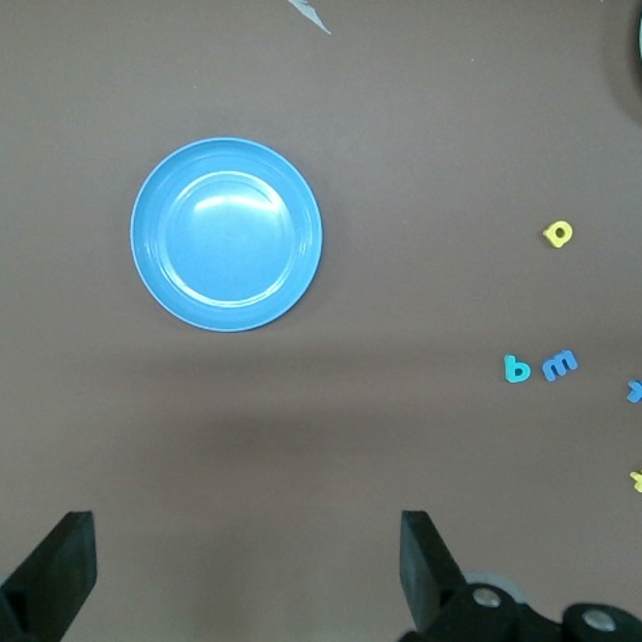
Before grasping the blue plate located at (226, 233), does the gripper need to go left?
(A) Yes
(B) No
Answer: A
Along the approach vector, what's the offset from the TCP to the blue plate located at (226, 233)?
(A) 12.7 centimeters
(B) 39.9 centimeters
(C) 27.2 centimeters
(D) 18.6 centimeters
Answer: B
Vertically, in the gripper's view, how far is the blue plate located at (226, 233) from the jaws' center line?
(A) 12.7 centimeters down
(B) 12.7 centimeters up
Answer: B
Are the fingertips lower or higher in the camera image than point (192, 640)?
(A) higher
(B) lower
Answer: A
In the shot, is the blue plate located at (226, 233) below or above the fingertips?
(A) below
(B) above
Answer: B
